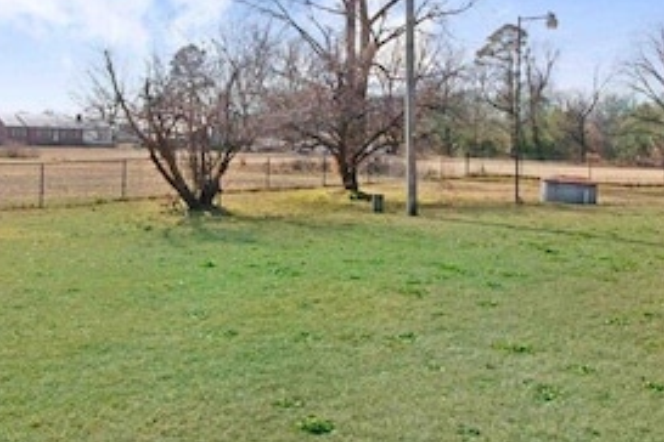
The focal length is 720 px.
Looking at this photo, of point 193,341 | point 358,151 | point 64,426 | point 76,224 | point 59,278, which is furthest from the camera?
point 358,151

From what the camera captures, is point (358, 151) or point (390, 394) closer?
point (390, 394)

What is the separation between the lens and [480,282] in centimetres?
897

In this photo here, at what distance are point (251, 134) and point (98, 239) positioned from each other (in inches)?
284

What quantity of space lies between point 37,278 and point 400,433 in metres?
6.06

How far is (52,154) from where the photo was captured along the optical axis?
2278 inches

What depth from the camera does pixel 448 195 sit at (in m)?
23.7

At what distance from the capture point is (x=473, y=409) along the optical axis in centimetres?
462

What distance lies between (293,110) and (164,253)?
10.9 metres

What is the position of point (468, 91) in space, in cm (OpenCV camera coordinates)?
(797, -785, 4310)

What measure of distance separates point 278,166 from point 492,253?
26.2 m

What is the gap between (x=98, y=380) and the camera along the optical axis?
5.01 m

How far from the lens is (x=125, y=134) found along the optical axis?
18503 mm

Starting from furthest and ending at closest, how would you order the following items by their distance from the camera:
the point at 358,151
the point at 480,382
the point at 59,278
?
the point at 358,151
the point at 59,278
the point at 480,382

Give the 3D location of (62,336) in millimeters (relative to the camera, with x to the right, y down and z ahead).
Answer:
(-2316, 970, 6146)

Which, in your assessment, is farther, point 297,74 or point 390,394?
point 297,74

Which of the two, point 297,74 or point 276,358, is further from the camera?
point 297,74

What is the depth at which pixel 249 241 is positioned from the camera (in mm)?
12574

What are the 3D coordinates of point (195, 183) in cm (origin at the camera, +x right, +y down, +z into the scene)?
(-337, -95, 1746)

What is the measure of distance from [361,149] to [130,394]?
61.1 ft

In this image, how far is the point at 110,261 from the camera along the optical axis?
10158mm

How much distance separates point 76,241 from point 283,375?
8059 millimetres

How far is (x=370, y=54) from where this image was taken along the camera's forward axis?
24.5 meters
